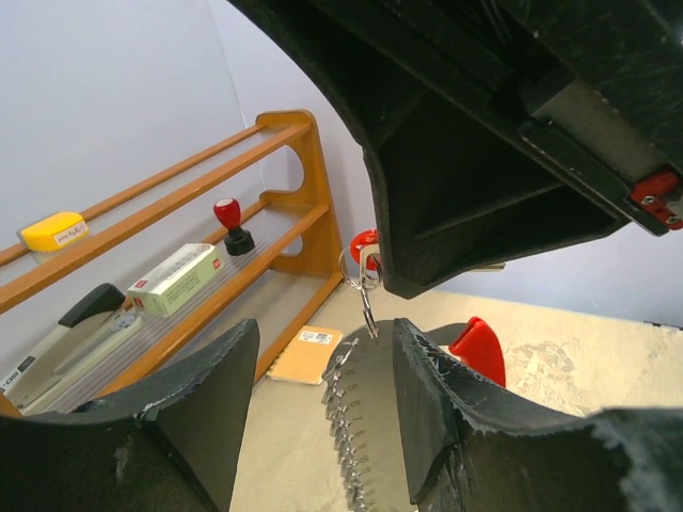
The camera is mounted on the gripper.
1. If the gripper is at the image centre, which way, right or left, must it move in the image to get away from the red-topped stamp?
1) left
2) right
2
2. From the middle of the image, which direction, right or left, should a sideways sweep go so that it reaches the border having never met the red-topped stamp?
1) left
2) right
2
